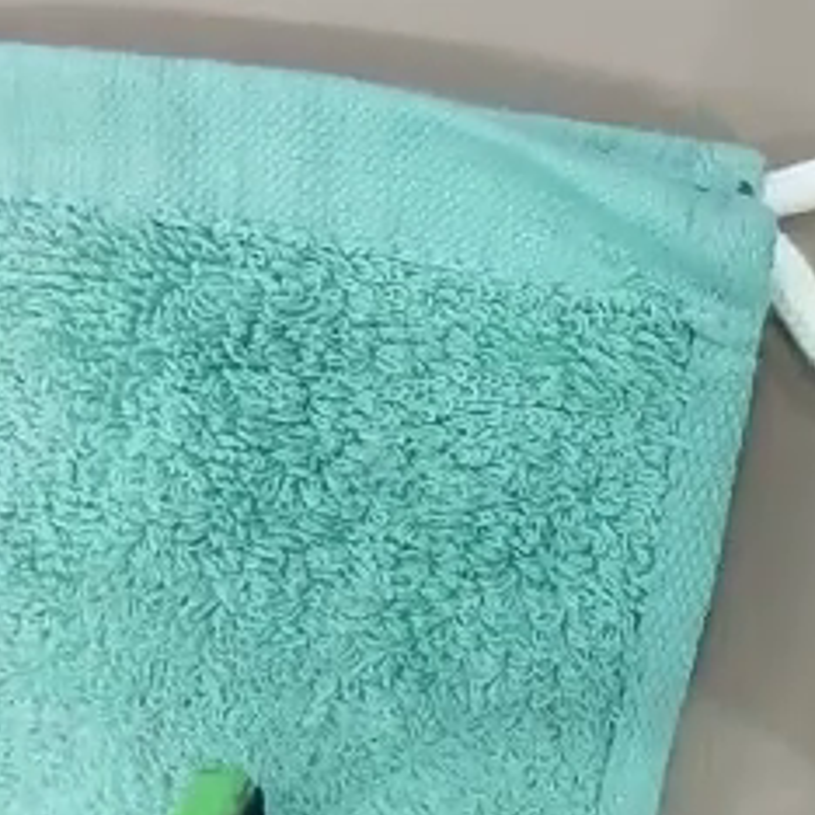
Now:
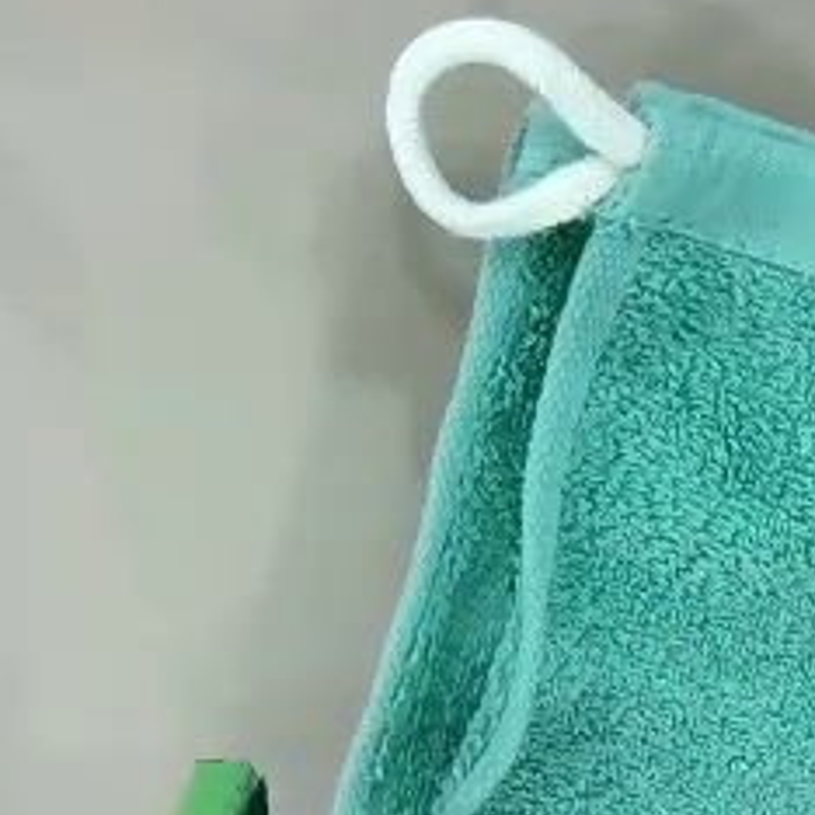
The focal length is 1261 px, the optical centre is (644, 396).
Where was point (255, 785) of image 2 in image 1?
on the gripper
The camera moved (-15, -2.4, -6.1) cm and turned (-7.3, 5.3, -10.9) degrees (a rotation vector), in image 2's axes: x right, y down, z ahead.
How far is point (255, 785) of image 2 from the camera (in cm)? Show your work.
Same point in image 1: it moves with the camera, so can't triangulate
Depth ≈ 11.8 cm
